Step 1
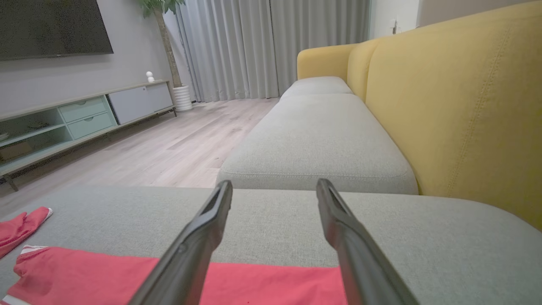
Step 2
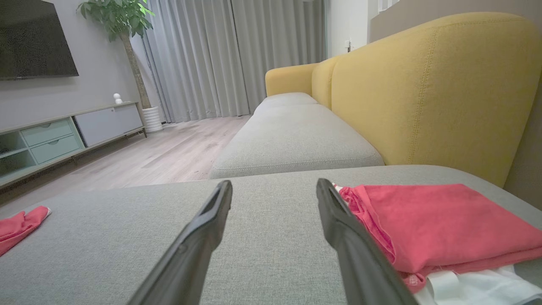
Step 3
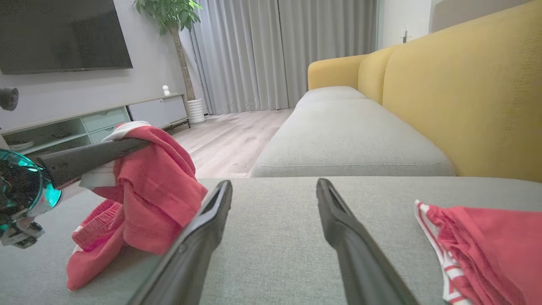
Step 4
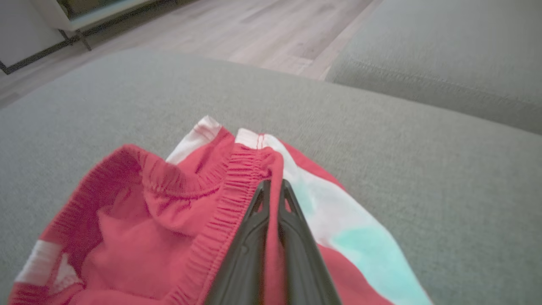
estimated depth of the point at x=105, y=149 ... 0.7 ft
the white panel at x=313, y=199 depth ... 0.4 ft
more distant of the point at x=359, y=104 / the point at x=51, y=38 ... The point at x=51, y=38
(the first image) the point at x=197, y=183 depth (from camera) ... 4.1 ft
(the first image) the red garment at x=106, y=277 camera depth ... 0.8 ft
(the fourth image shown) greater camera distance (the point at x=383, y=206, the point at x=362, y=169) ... The point at x=362, y=169
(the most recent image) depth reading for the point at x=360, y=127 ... 0.6 ft
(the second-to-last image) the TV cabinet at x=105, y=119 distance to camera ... 6.2 ft
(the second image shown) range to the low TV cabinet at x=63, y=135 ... 5.9 ft
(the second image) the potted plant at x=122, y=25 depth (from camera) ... 8.7 ft
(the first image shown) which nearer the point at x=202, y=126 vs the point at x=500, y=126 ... The point at x=500, y=126
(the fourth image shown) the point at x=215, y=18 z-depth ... 5.7 ft
